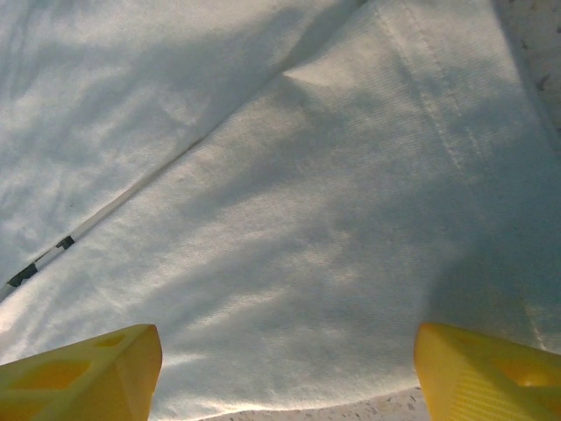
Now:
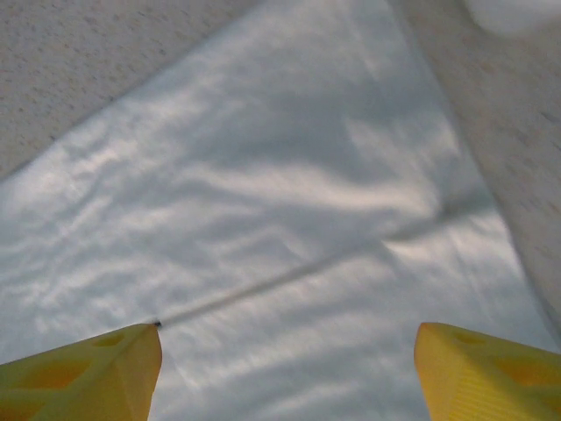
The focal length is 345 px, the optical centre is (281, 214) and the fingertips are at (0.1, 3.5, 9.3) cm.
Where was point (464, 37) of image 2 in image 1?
out of view
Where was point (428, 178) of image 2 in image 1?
out of view
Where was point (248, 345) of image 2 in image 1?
[154, 252]
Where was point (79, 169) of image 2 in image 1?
out of view
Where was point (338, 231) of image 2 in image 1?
[224, 71]
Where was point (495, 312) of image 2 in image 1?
[470, 153]
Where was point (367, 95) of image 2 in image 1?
out of view
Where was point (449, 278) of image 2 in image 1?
[390, 108]
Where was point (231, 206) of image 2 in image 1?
[94, 69]
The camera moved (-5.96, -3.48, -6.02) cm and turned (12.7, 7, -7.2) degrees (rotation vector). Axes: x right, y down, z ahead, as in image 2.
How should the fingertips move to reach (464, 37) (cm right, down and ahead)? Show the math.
Match in image 1: out of view, so can't triangulate
Depth by eye ≈ 16.0 cm
Right of the camera = (x − centre x) × depth / focal length = (464 − 281) × 16.0 / 345 = 8.5 cm
Down from the camera = (y − centre y) × depth / focal length = (37 − 214) × 16.0 / 345 = -8.2 cm
From the fingertips = (right, down, depth) − fingertips = (8.5, -8.2, 16.0) − (0.1, 3.5, 9.3) = (8.4, -11.7, 6.7) cm
Between the fingers? no
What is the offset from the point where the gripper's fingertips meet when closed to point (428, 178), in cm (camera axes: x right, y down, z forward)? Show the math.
Match in image 1: out of view, so can't triangulate
Depth by eye ≈ 16.6 cm
Right of the camera = (x − centre x) × depth / focal length = (428 − 281) × 16.6 / 345 = 7.1 cm
Down from the camera = (y − centre y) × depth / focal length = (178 − 214) × 16.6 / 345 = -1.7 cm
From the fingertips = (right, down, depth) − fingertips = (7.1, -1.7, 16.6) − (0.1, 3.5, 9.3) = (7.0, -5.2, 7.3) cm
Between the fingers? no
